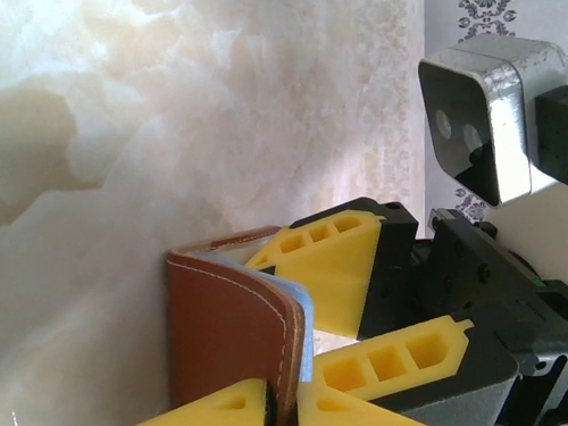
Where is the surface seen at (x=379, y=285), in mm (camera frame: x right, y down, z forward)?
(40, 30, 183)

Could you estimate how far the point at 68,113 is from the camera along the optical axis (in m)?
0.110

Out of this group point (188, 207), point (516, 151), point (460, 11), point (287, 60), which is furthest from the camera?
point (460, 11)

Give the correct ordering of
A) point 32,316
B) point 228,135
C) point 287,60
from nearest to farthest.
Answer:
point 32,316 < point 228,135 < point 287,60

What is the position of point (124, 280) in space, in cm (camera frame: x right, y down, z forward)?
(-4.6, 1.9, 12.6)

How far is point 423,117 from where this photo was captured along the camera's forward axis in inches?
23.66

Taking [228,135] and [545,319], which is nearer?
[545,319]

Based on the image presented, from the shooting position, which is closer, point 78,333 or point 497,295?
point 78,333

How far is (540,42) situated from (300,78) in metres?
0.132

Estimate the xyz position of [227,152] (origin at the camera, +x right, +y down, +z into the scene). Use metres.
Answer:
(-0.022, -0.023, 0.174)

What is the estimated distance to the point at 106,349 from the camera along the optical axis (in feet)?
0.395

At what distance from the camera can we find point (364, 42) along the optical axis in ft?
1.119

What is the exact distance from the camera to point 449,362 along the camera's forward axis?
4.31 inches

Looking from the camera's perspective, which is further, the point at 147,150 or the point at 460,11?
the point at 460,11

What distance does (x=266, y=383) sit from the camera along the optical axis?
0.086 meters

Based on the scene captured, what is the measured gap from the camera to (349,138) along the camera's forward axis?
0.313 meters

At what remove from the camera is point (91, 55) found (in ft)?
0.379

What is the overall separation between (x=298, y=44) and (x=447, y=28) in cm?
48.6

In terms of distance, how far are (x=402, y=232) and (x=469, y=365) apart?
73 millimetres

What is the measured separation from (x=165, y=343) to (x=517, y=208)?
130mm

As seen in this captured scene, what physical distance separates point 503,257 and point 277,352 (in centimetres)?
9.6

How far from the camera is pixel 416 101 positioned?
1.810ft

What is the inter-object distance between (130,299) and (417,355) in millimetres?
83
